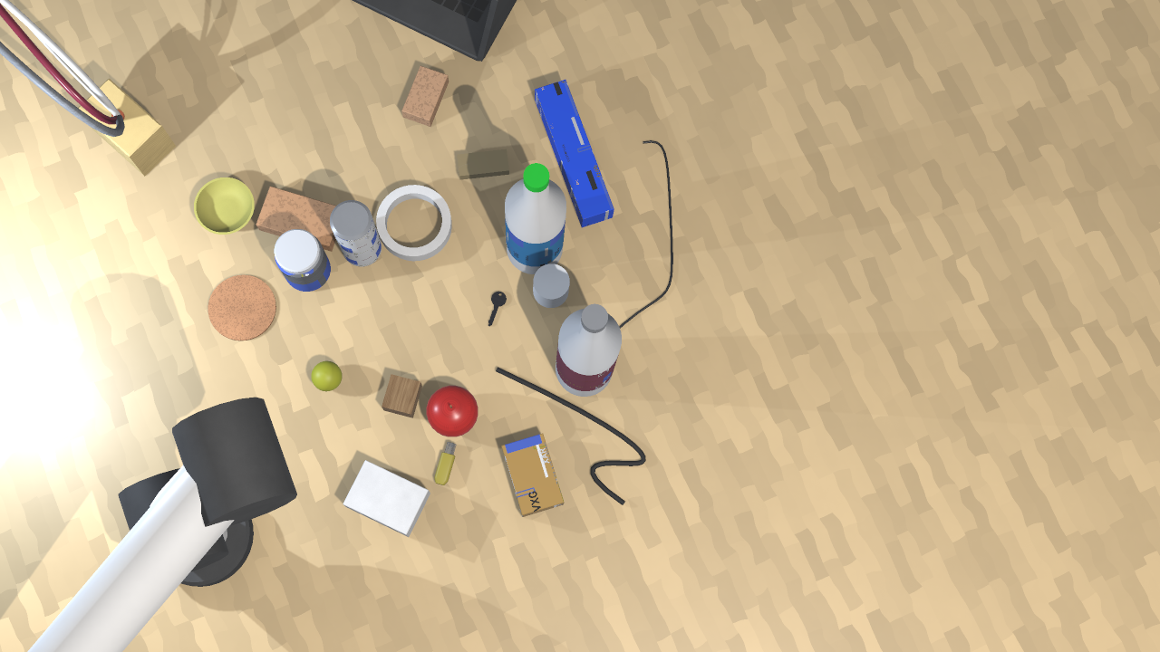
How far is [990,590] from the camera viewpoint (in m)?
1.88

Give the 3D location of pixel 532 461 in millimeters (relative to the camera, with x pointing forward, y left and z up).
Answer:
(1860, 61, -174)

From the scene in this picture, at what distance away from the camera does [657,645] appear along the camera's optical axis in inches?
72.65

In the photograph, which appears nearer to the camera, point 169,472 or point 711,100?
point 169,472

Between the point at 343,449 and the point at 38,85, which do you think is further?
the point at 343,449

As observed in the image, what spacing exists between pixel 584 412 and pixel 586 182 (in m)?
0.31

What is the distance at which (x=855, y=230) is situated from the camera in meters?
1.98

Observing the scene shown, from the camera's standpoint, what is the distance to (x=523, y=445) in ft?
6.12

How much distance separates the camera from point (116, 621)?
146.8cm

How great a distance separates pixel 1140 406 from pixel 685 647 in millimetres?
692

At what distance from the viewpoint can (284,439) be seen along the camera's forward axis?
1.89 metres

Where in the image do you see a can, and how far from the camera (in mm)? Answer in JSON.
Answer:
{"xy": [355, 233], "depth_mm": 1812}

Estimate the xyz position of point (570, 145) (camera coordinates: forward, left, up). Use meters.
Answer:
(1.947, 0.013, 0.243)

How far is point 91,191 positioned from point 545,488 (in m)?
0.73

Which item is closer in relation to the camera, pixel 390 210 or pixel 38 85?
pixel 38 85

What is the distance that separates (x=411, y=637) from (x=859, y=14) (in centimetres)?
105.7

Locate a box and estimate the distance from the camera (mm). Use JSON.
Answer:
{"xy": [296, 215], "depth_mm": 1925}

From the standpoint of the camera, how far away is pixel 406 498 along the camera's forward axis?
183.3 centimetres

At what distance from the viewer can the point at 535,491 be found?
6.076 ft
